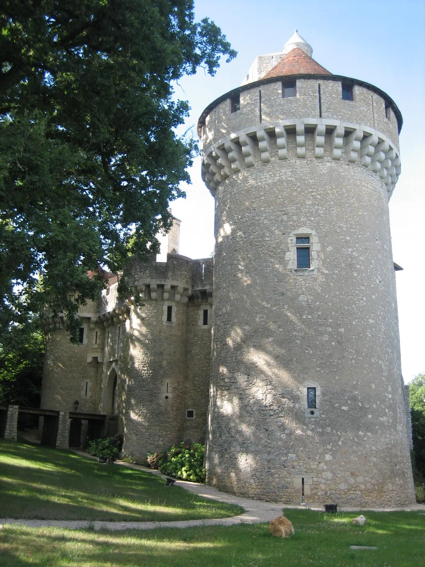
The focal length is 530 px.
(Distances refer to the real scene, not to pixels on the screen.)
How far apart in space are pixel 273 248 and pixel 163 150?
4.25m

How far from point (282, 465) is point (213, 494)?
210 centimetres

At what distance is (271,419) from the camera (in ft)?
46.0

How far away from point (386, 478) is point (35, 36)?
1329 cm

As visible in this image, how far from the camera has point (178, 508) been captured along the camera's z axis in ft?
38.0

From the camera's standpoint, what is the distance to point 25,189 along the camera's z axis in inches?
397

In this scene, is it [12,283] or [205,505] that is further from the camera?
[205,505]

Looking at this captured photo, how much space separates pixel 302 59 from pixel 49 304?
1174cm

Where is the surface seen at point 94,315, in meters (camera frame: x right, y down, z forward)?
(-6.26, 1.71, 27.89)

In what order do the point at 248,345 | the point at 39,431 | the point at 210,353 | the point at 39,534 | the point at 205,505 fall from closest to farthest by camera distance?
the point at 39,534, the point at 205,505, the point at 248,345, the point at 210,353, the point at 39,431

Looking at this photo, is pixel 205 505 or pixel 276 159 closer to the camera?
pixel 205 505

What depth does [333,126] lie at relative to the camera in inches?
612

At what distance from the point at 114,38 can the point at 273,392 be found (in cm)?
950

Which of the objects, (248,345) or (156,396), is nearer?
(248,345)

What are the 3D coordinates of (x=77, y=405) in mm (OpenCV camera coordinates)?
(-6567, 5946, 25703)

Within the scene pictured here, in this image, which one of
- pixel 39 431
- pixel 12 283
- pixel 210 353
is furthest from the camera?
pixel 39 431

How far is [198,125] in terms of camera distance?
1909 centimetres

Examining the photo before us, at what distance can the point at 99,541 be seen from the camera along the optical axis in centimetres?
776

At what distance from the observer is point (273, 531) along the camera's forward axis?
896cm

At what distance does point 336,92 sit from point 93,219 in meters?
8.78

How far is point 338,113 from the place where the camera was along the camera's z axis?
51.4ft

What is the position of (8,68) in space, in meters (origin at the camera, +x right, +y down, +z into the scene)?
(-5.04, -5.32, 13.03)

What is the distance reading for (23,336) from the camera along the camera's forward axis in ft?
34.3
